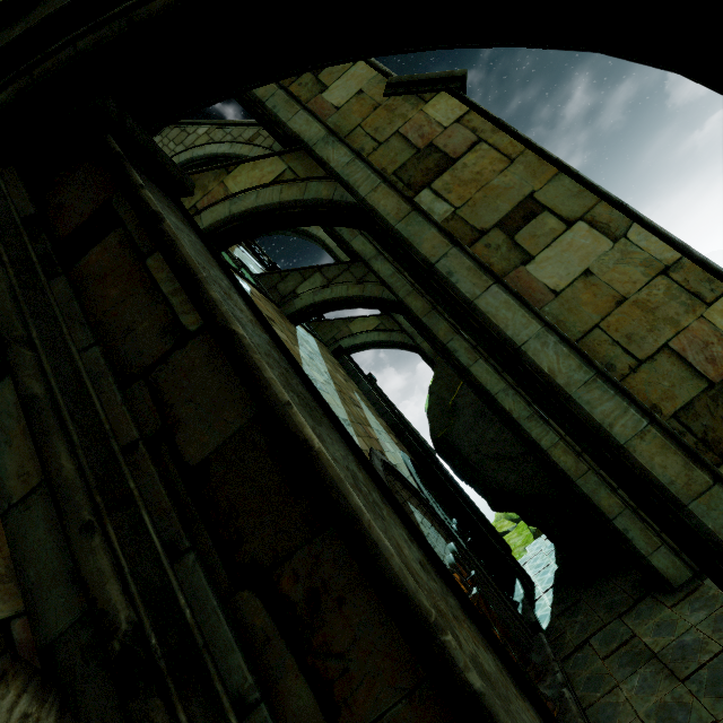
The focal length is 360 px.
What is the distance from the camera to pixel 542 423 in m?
8.45

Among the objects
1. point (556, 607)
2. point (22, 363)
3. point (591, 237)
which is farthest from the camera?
point (556, 607)

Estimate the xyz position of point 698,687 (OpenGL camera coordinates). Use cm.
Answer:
(481, -465, -516)

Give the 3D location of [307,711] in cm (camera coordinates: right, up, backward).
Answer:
(-16, -102, -105)

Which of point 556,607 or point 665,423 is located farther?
point 556,607

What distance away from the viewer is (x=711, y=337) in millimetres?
4430

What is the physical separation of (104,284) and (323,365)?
891cm

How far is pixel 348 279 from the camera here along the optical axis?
1084cm

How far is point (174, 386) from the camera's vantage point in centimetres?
146

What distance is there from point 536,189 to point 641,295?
2156mm

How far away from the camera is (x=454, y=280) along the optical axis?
17.6ft

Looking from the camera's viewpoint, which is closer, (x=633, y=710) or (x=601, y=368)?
(x=601, y=368)

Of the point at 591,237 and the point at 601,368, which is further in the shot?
the point at 591,237

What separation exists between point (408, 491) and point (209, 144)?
47.1 ft

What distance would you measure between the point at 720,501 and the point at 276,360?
5.12m

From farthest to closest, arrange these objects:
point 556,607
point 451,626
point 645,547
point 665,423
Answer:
point 556,607 → point 645,547 → point 665,423 → point 451,626

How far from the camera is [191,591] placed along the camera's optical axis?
1.18m

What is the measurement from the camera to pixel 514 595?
9828mm

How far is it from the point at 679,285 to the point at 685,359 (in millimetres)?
994

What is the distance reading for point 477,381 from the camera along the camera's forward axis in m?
9.09

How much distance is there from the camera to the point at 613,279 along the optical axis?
16.0ft

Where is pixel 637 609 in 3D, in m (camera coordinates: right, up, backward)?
(5.65, -5.07, -7.39)

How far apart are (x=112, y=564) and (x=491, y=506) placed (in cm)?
1143
